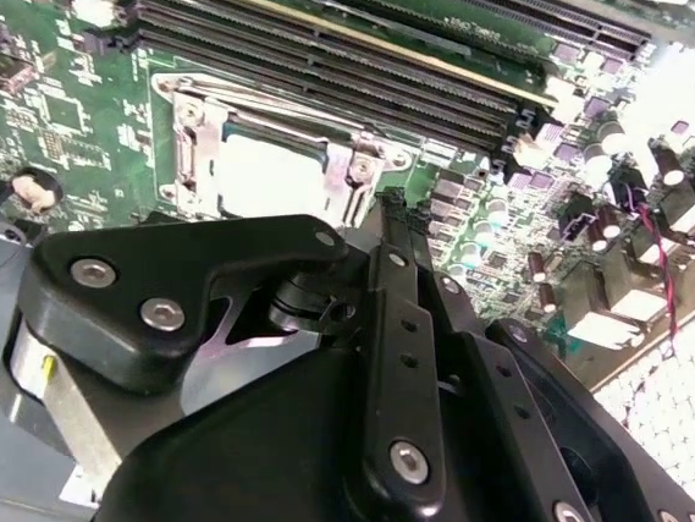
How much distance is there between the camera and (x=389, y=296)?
9.6cm

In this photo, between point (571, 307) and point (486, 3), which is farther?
point (571, 307)

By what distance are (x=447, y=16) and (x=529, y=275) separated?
121 mm

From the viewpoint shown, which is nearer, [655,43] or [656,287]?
[655,43]

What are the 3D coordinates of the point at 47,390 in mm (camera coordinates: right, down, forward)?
(-46, 20, 75)

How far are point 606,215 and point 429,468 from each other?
154mm

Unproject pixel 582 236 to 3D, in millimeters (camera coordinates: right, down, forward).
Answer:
(97, -10, 199)

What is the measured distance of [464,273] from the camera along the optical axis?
8.71 inches

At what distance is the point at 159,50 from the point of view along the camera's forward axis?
0.169m

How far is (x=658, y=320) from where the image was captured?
0.185m

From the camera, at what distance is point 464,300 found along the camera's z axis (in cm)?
12.2

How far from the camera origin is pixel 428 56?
0.126 meters

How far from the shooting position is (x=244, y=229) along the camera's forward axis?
0.331 feet

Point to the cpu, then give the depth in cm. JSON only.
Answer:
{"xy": [270, 175], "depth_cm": 19.6}

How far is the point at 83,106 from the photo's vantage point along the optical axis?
0.652ft

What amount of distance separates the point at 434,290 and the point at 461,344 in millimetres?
24

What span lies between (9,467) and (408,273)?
18.9 centimetres

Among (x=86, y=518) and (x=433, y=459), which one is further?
(x=86, y=518)
